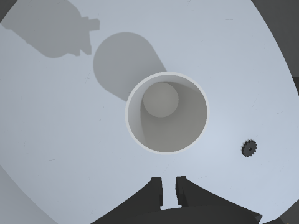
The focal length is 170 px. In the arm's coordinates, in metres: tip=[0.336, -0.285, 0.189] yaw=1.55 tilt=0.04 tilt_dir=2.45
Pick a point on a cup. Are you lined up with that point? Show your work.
Cup: pixel (167, 113)
Spot straight below the gripper: (155, 115)
Offset right in the image ≈ 0.018 m
Offset up in the image ≈ 0.003 m
Image right, in the arm's axes = (cos(yaw), sin(yaw)) = (cos(1.55), sin(1.55)) = (0.021, 1.000)
Image up, in the arm's axes = (-sin(yaw), cos(yaw)) = (-1.000, 0.021)
Move = offset right · image right + offset up · image up = 0.018 · (0.021, 1.000) + 0.003 · (-1.000, 0.021) = (-0.003, 0.018) m
Goal = tip + move = (0.336, -0.285) + (-0.003, 0.018) = (0.333, -0.267) m
Distance to move = √((-0.003)² + 0.018²) = 0.018 m
Lined up (within 0.02 m)? 0.018 < 0.02, so yes
